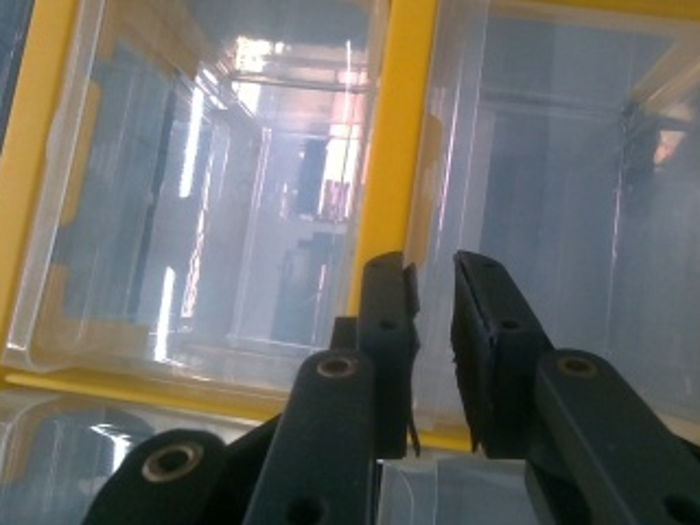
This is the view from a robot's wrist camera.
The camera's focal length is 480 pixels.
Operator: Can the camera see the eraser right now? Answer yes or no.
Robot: No.
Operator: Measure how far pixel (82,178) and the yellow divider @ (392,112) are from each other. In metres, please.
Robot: 0.077
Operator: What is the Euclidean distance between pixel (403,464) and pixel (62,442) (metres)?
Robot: 0.076
